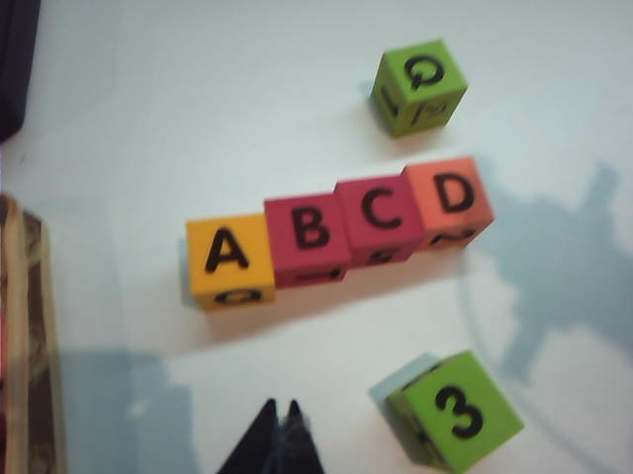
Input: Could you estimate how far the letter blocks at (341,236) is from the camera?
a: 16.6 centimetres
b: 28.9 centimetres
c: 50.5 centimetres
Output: b
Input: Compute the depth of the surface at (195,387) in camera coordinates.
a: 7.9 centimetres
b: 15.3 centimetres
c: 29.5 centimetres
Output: c
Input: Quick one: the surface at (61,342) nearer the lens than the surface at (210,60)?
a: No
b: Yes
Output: b
